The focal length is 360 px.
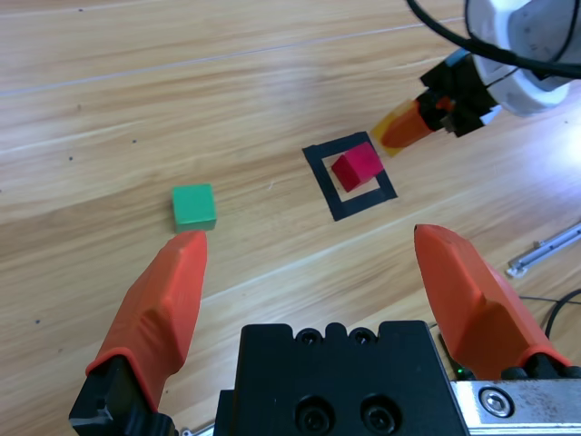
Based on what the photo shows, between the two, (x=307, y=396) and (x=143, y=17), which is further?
(x=143, y=17)

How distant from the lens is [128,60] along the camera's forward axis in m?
0.43

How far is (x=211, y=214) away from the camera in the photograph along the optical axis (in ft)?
1.19

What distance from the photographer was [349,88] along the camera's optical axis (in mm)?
510

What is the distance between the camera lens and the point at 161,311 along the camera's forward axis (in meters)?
0.09

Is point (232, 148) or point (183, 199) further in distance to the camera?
point (232, 148)

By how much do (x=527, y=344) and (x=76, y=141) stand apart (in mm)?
434

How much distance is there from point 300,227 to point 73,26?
36.4cm

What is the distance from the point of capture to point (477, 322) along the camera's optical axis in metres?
0.10

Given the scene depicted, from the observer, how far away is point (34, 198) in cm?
35.9

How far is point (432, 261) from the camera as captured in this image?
0.12 m

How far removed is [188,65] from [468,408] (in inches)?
18.75

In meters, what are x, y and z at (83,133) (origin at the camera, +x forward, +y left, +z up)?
(0.391, 0.227, 0.096)

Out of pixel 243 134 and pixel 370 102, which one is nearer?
pixel 243 134

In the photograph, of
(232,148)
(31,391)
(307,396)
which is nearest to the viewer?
(307,396)

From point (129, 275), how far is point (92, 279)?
0.113ft

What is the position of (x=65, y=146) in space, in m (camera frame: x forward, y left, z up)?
(0.382, 0.241, 0.080)

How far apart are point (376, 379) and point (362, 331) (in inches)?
0.51

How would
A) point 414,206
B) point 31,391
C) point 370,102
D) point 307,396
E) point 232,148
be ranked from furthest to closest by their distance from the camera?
point 370,102, point 414,206, point 232,148, point 31,391, point 307,396

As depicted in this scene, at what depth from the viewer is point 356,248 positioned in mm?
440

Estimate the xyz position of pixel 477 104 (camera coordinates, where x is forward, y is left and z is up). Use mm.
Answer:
(285, -151, 94)

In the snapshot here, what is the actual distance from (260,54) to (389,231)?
29.4 cm

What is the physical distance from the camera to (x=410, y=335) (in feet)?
0.26
